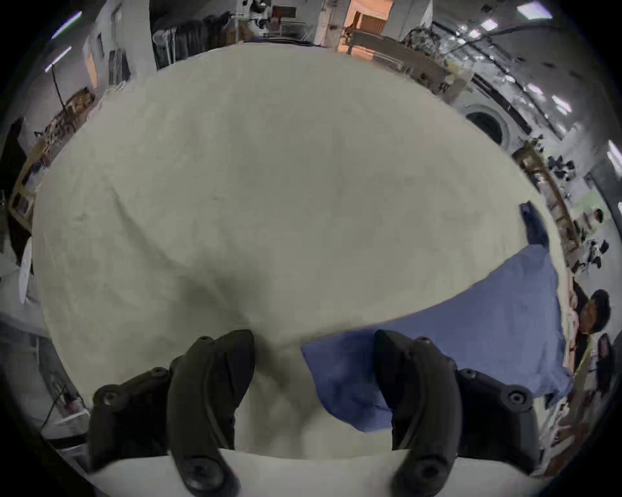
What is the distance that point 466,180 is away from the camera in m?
0.203
